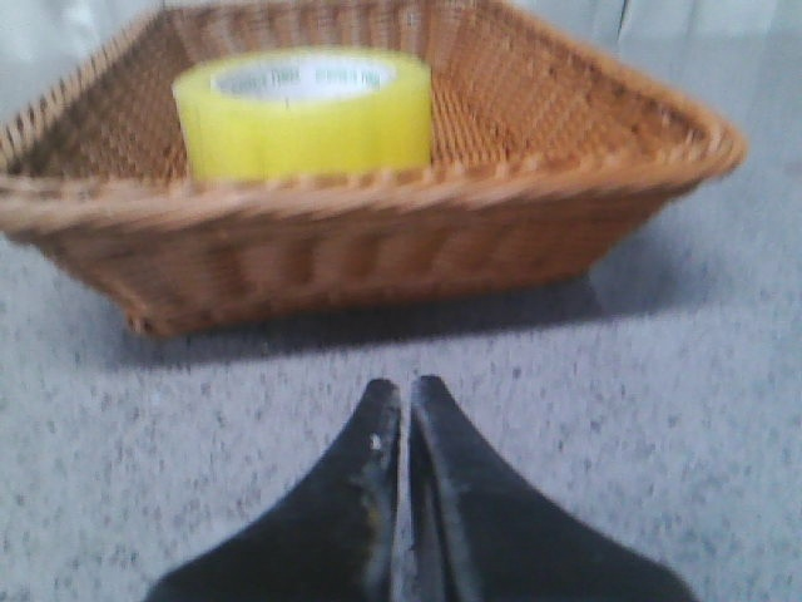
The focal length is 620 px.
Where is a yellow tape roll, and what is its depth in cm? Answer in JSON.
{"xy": [303, 112], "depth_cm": 22.2}
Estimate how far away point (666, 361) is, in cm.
20.1
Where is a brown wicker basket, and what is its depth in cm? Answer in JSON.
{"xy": [377, 240], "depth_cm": 18.2}
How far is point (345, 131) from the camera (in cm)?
22.7
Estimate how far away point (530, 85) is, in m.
0.320
